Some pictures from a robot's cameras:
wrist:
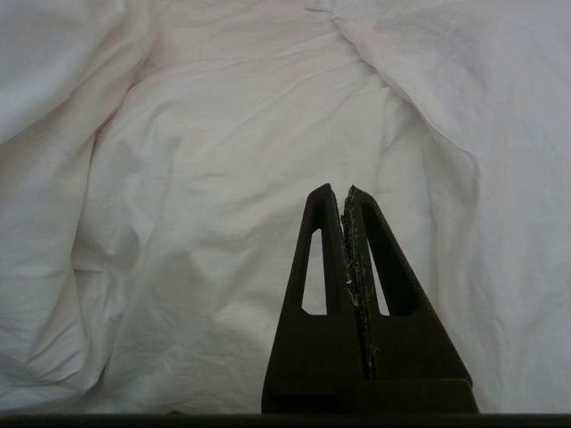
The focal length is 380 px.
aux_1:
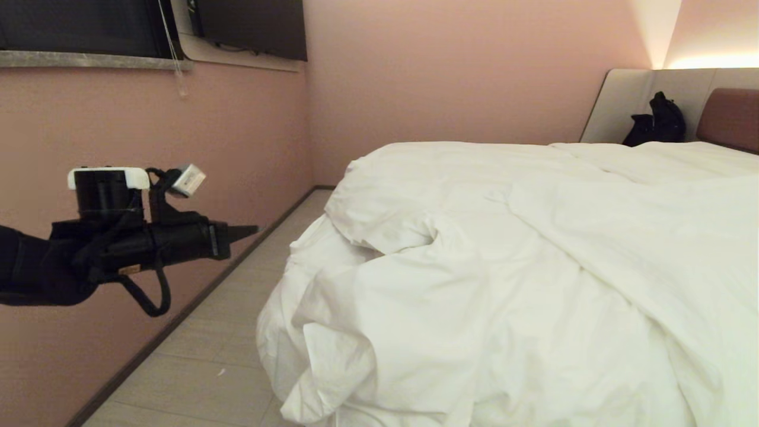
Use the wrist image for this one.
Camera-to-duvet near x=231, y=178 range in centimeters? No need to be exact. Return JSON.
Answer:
{"value_cm": 32}
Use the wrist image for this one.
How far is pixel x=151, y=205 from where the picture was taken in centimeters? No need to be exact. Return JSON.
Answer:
{"value_cm": 35}
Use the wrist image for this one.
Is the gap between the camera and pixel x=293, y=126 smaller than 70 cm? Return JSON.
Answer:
{"value": true}
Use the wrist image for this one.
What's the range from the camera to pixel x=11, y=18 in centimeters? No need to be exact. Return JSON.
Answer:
{"value_cm": 31}
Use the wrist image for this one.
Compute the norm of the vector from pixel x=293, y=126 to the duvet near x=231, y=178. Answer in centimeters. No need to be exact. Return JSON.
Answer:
{"value_cm": 8}
